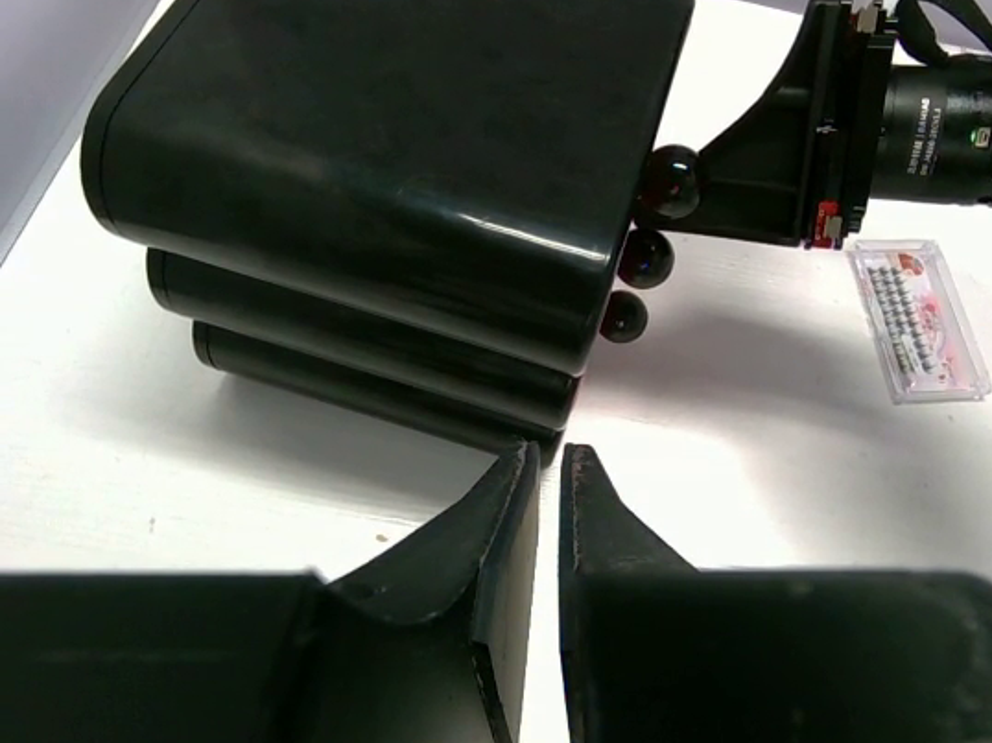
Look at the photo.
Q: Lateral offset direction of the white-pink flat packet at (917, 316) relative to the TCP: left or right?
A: Going by the photo, right.
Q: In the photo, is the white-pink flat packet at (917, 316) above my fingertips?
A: Yes.
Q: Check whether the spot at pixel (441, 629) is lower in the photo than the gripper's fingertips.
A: Yes.
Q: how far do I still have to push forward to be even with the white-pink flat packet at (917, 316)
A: 0.259m or so.
